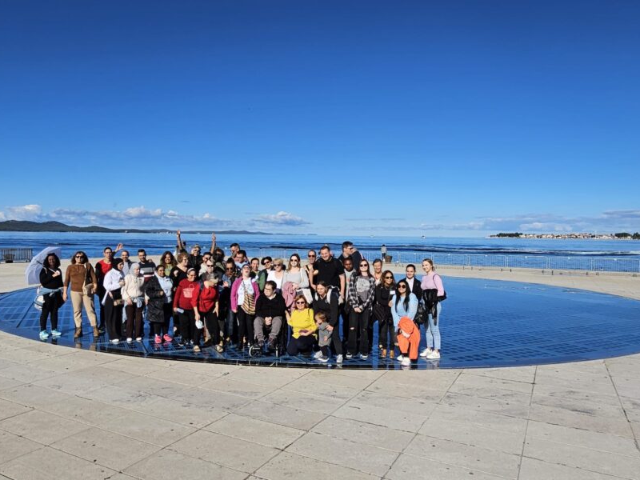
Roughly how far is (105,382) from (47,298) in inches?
145

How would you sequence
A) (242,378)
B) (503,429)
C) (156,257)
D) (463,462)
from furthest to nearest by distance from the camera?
(156,257)
(242,378)
(503,429)
(463,462)

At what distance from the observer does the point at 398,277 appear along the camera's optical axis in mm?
22750

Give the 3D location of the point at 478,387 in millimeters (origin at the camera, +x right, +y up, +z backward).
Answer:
(2107, -1966, -6314)

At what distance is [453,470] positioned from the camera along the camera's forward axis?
3999 mm

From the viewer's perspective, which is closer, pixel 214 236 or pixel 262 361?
pixel 262 361

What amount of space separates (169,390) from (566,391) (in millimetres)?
5133

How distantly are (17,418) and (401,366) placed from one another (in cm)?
508

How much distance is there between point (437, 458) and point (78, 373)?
5184mm

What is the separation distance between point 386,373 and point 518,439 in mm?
2556

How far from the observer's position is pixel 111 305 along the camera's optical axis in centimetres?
894

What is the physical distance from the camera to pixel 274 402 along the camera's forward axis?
5.63m

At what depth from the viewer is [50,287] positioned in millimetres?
9092

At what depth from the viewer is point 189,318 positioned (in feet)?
28.0

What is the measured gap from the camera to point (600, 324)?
1132cm

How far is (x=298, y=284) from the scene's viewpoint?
8.38m

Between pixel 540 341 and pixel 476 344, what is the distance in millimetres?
1406

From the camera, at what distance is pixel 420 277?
23.4m

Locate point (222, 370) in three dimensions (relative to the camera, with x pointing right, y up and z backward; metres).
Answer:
(-1.46, -1.95, -7.07)

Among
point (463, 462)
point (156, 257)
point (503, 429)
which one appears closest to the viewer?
point (463, 462)

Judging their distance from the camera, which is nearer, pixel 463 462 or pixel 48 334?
pixel 463 462

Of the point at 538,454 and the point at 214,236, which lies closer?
the point at 538,454

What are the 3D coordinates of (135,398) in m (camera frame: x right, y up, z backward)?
(-2.24, -1.93, -5.73)
